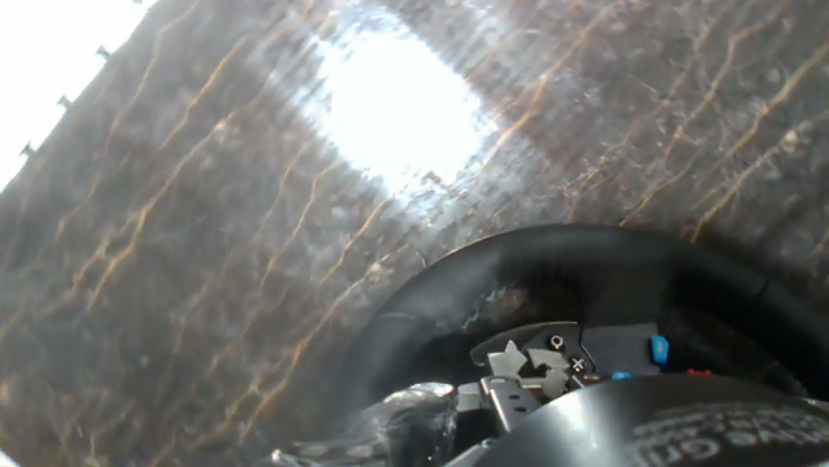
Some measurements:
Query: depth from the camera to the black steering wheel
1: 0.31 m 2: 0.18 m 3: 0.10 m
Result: 1
